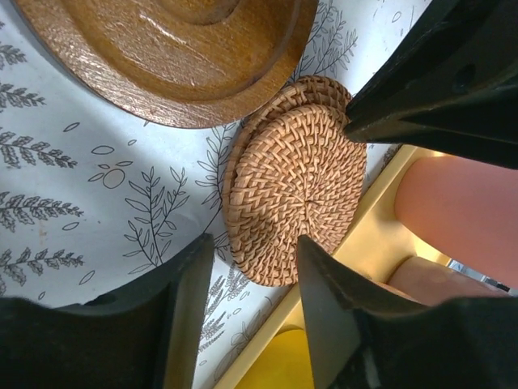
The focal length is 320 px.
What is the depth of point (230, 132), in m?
0.14
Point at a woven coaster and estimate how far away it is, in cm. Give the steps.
Pixel: (299, 177)
Endpoints: (272, 285), (316, 105)
Apparent size = sqrt((316 - 272)^2 + (285 - 105)^2) = 185 px
Physical size: about 9.5 cm
Depth = focal length * physical size / apparent size = 320 * 9.5 / 185 = 16.4 cm
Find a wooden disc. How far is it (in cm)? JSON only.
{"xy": [189, 64], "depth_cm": 10.8}
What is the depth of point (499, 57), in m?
0.07
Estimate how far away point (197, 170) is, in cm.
13.4
